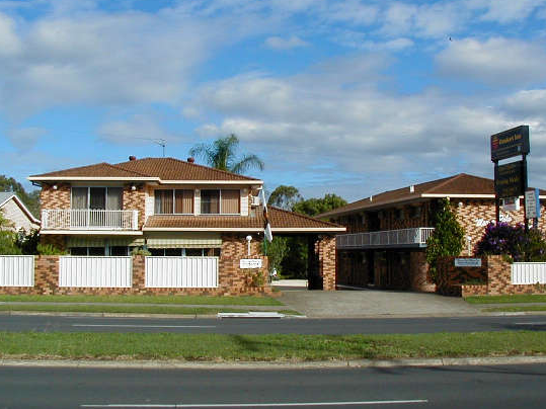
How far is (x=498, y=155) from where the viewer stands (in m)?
34.1

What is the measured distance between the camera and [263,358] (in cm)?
1219

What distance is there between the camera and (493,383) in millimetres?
10545

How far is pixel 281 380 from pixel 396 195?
34.1m

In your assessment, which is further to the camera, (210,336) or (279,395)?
(210,336)

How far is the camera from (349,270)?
52.3m

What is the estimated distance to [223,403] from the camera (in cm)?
906

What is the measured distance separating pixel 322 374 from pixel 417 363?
1.88 m

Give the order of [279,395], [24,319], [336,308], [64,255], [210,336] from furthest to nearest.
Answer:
[64,255]
[336,308]
[24,319]
[210,336]
[279,395]

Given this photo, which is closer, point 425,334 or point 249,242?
point 425,334

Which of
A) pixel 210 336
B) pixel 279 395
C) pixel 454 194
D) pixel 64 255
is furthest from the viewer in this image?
pixel 454 194

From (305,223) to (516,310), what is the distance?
13.0m

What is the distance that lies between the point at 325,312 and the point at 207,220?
10.9m

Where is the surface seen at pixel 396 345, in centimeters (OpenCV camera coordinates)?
(243, 278, 1342)

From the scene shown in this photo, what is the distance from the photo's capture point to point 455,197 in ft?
121

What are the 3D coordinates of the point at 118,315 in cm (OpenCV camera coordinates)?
(-511, 366, 2264)

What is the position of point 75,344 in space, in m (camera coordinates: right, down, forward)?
(-3.79, 2.69, 13.19)

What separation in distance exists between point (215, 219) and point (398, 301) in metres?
10.4

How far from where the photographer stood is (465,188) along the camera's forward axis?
3813 centimetres

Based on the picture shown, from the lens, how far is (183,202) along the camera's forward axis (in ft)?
115

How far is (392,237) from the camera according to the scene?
133 ft

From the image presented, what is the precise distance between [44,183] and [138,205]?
15.7 feet

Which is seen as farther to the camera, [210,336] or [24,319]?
[24,319]
